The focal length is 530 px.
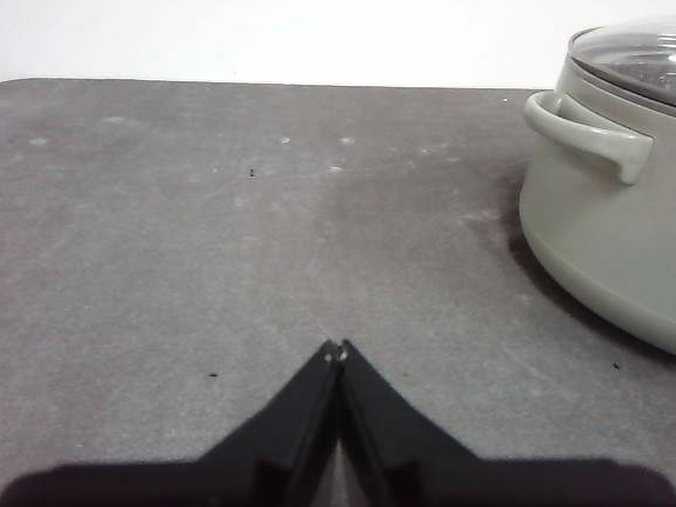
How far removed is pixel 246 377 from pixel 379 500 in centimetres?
21.0

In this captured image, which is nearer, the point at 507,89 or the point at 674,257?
the point at 674,257

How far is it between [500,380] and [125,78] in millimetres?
636

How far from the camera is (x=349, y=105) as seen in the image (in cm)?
65.4

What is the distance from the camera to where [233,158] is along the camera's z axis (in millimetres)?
510

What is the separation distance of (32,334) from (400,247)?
0.782ft

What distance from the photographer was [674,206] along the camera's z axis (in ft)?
0.82

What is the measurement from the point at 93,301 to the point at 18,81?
1.652 feet

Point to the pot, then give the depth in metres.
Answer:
[622, 201], 0.269 metres

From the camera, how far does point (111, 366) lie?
0.28 meters

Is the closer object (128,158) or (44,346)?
(44,346)

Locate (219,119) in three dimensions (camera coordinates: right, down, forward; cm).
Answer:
(-13.2, -15.0, 59.5)

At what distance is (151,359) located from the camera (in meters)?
0.29

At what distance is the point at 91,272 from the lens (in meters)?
0.35

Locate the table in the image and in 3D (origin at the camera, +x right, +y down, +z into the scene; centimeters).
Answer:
(128, 225), at (-15.7, -2.1, 40.1)

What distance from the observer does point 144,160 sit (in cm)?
49.7

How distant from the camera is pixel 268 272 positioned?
1.170ft

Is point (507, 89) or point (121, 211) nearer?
point (121, 211)

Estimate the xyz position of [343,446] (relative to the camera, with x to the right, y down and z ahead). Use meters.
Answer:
(0.001, 0.042, 0.116)
